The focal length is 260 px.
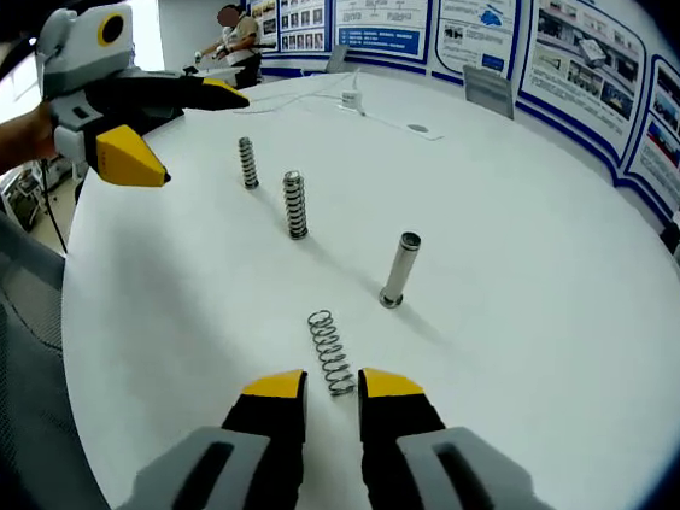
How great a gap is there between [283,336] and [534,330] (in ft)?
0.626

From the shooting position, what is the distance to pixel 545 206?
10.86 inches

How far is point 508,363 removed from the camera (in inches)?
5.38

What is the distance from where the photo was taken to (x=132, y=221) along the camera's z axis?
0.741 ft

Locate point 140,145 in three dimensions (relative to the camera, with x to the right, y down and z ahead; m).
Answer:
(-0.087, -0.048, 0.077)

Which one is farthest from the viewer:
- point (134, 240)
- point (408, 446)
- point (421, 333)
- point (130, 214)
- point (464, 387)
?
point (130, 214)

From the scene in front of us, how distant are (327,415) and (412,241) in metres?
0.106

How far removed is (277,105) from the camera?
0.519 m

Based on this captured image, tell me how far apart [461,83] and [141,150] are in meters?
2.304

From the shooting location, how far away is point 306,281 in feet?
0.597

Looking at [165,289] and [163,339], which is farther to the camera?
[165,289]

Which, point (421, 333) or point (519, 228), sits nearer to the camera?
point (421, 333)

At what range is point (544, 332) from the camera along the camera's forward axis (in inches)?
5.92

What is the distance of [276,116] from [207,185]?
0.900 feet

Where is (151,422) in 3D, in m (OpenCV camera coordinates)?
(-0.117, 0.106, 0.098)

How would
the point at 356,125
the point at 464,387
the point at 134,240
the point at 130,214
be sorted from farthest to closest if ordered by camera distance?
the point at 356,125
the point at 130,214
the point at 134,240
the point at 464,387

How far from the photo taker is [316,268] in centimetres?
19.0

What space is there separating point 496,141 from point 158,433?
674 mm

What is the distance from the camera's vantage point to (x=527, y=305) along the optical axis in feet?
0.553

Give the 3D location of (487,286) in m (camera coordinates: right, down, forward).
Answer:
(0.121, 0.026, 0.182)

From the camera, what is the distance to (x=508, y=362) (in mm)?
137

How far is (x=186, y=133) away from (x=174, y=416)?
20.82 inches

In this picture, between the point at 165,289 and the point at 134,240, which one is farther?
the point at 134,240
